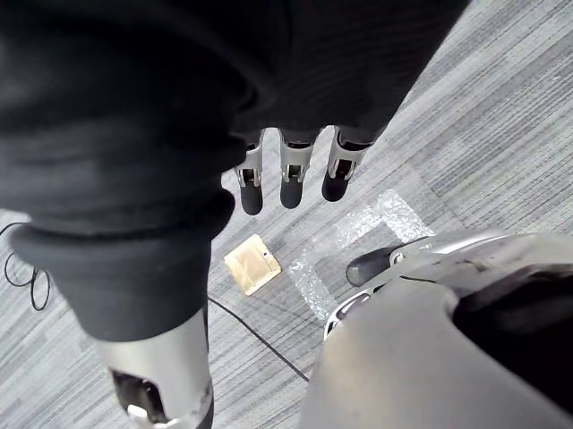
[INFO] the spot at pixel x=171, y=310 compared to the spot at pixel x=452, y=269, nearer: the spot at pixel x=171, y=310
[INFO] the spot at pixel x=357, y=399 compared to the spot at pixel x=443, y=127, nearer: the spot at pixel x=357, y=399
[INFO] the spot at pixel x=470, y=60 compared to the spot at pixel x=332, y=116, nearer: the spot at pixel x=332, y=116
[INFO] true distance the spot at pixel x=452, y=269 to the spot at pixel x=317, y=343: 0.504m
